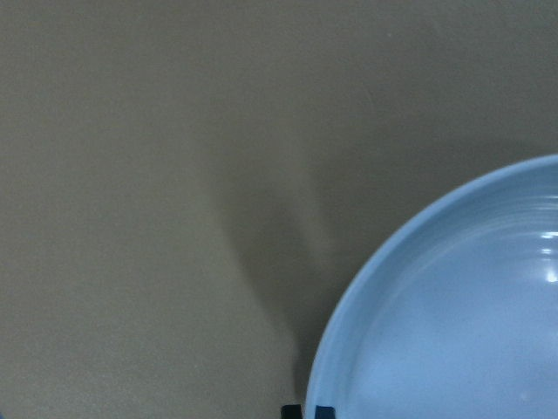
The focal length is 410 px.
What's the range from the camera to pixel (298, 155)? A rough figure will do.
Answer: 148 mm
Between pixel (452, 195) and pixel (197, 51), what's the distance? A rough figure will do.
Answer: 103 mm
Tell me how far into the scene pixel (390, 278) sits, measured from the camera. A rough figure will do.
Answer: 149 mm
Distance of pixel (80, 54) relative to pixel (341, 170)? A rough figure will do.
Answer: 98 mm
